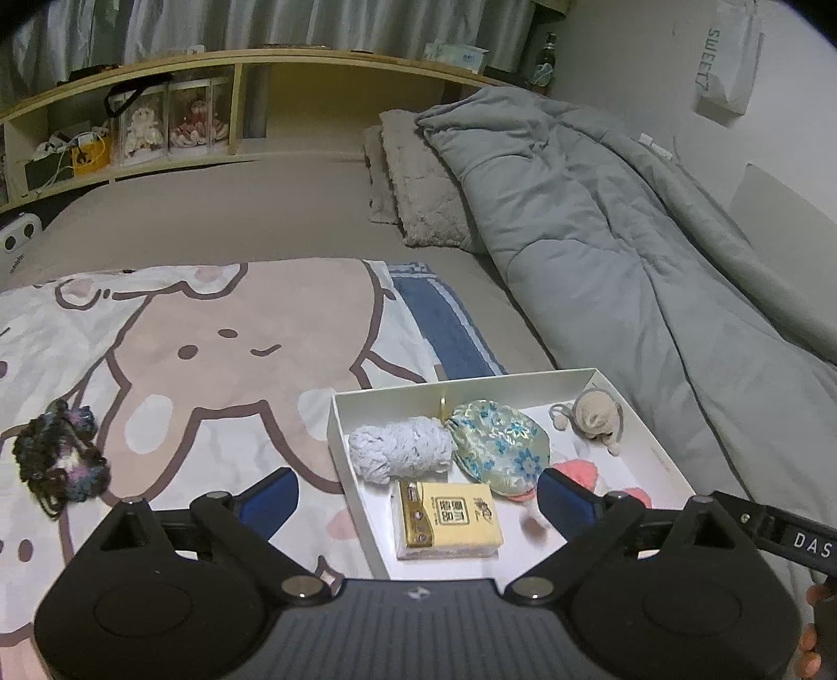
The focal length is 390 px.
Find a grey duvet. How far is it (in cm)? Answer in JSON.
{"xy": [628, 236], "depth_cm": 52.5}
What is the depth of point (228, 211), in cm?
61.1
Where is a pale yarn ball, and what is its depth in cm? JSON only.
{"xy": [400, 451], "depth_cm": 27.8}
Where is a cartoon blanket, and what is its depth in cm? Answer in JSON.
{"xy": [236, 325], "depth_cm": 40.1}
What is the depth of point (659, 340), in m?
0.400
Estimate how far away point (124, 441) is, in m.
0.269
